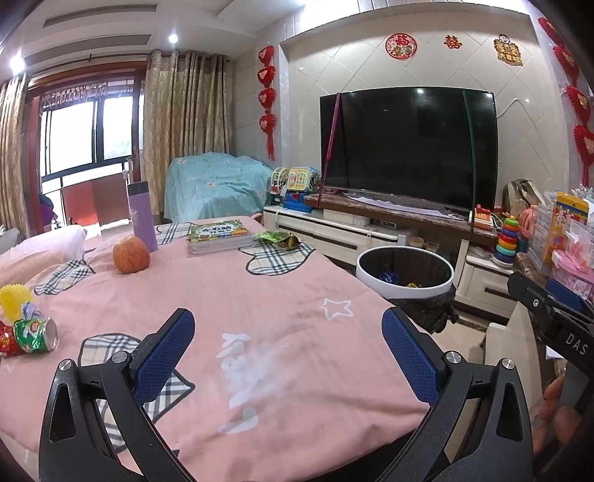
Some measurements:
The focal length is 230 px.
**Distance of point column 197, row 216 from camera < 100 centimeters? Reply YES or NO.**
NO

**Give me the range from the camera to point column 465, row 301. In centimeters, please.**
89.3 centimeters

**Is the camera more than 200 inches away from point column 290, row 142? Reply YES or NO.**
NO

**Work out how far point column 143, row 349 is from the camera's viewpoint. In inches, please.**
2.7 inches

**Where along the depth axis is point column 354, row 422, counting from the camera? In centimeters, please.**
15.2 centimeters

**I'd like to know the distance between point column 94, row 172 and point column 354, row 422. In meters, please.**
4.257 meters

